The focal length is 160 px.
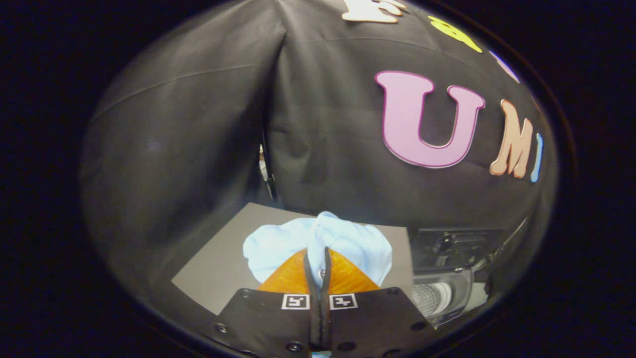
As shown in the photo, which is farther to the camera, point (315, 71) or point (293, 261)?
point (315, 71)

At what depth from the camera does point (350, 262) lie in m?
0.111

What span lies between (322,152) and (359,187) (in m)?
0.169

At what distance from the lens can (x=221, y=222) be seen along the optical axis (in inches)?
13.39

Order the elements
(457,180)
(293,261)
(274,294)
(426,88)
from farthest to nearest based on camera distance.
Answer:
1. (457,180)
2. (426,88)
3. (293,261)
4. (274,294)

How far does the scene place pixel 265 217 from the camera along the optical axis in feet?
1.039

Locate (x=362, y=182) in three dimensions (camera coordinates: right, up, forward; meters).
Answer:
(0.126, 0.012, 0.487)

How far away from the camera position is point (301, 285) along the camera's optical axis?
80 millimetres

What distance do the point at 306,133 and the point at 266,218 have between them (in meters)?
0.280

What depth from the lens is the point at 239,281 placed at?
0.596 ft

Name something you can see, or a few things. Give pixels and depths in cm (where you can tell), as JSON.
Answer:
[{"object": "ribbed white drum", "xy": [435, 297]}, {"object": "light blue garment", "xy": [360, 246]}, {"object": "black booth wall", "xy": [323, 149], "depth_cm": 45.5}]

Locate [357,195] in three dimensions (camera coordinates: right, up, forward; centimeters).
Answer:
(11.8, -3.8, 51.7)

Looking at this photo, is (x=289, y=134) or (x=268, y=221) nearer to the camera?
(x=268, y=221)

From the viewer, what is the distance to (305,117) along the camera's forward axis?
0.407 metres

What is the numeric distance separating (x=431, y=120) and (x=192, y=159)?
573mm

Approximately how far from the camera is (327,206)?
1.854 ft

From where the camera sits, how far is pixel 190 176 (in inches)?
10.03

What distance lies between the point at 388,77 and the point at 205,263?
0.603m
